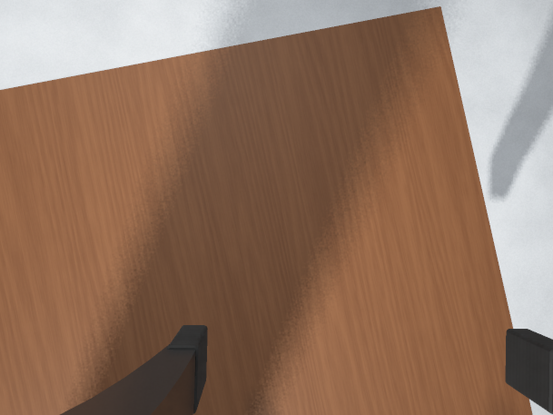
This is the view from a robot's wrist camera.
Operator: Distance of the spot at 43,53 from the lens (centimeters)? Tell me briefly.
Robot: From the viewpoint of this photo, the spot at 43,53 is 16.6 cm away.
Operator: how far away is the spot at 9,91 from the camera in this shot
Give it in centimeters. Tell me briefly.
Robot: The estimated depth of the spot at 9,91 from the camera is 16.4 cm.
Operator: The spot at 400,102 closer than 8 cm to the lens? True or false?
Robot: false
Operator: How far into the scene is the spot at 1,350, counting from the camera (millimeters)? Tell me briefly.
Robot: From the lens, the spot at 1,350 is about 159 mm away.
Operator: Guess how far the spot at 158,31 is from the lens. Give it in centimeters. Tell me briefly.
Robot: The depth of the spot at 158,31 is 16.9 cm.
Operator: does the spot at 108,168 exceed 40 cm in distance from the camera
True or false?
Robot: false
